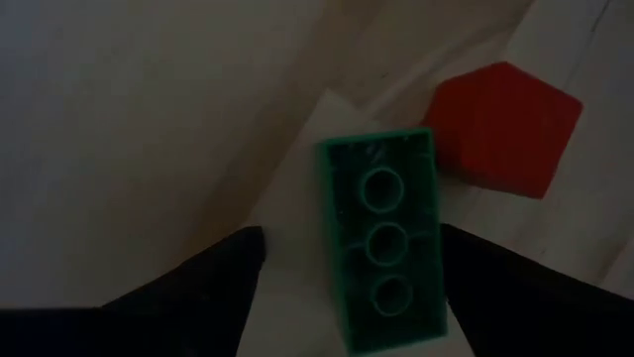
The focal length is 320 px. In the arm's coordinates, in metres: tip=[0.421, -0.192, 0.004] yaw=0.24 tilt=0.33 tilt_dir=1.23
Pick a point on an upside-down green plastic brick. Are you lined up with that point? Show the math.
Upside-down green plastic brick: pixel (383, 243)
Where the gripper would land: (348, 237)
Gap right in the picture ≈ 0.004 m
Gap up in the picture ≈ 0.003 m
Picture right, in the arm's axes = (cos(yaw), sin(yaw)) = (cos(0.24), sin(0.24)) = (0.971, 0.238)
Picture up, in the arm's axes = (-sin(yaw), cos(yaw)) = (-0.238, 0.971)
Move = gap right · picture right + gap up · picture up = 0.004 · (0.971, 0.238) + 0.003 · (-0.238, 0.971) = (0.003, 0.004) m
New position = tip + move = (0.421, -0.192) + (0.003, 0.004) = (0.424, -0.188) m
Distance to move = √(0.003² + 0.004²) = 0.005 m
Lined up (within 0.02 m)? 0.005 < 0.02, so yes
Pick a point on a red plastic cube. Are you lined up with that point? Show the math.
Red plastic cube: pixel (503, 126)
Where the gripper would land: (348, 237)
Gap right in the picture ≈ 0.032 m
Gap up in the picture ≈ 0.035 m
Picture right, in the arm's axes = (cos(yaw), sin(yaw)) = (cos(0.24), sin(0.24)) = (0.971, 0.238)
Picture up, in the arm's axes = (-sin(yaw), cos(yaw)) = (-0.238, 0.971)
Move = gap right · picture right + gap up · picture up = 0.032 · (0.971, 0.238) + 0.035 · (-0.238, 0.971) = (0.023, 0.042) m
New position = tip + move = (0.421, -0.192) + (0.023, 0.042) = (0.444, -0.150) m
Distance to move = √(0.023² + 0.042²) = 0.048 m
Lined up (within 0.02 m)? 0.048 ≥ 0.02, so no
